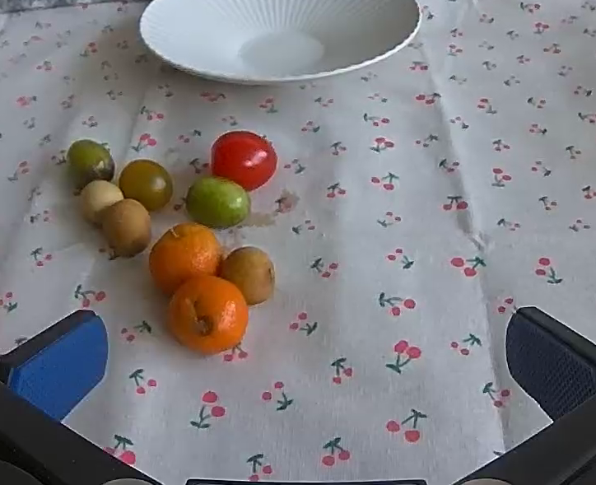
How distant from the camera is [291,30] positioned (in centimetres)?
48.8

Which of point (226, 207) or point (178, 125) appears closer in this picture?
point (226, 207)

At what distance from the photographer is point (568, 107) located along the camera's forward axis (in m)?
0.400

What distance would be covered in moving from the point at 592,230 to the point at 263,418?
8.07 inches

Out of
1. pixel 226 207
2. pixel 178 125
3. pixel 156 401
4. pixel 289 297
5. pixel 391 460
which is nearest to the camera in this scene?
pixel 391 460

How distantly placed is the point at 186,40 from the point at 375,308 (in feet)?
0.890

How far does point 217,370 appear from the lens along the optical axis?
27.0 cm

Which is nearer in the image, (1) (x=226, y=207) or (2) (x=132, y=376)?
(2) (x=132, y=376)

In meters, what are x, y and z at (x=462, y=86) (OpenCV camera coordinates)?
(0.121, -0.113, 0.431)

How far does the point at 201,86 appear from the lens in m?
0.435

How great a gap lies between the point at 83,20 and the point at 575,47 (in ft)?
1.436

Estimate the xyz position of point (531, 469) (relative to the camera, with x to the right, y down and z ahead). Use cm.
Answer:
(2.6, 2.6, 6.3)

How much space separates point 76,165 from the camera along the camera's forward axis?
349 mm

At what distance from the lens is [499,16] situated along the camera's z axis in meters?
0.490

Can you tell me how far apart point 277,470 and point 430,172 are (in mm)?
204

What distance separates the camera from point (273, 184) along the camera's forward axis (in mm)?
361

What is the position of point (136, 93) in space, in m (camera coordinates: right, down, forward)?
(-0.118, -0.106, 0.426)

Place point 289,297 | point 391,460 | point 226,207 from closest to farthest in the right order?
point 391,460 → point 289,297 → point 226,207

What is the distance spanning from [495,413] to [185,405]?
0.132 m

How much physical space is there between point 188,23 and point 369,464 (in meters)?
0.366

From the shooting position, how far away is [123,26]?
20.01 inches

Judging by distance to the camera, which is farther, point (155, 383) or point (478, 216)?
point (478, 216)

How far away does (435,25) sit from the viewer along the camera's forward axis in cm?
49.3
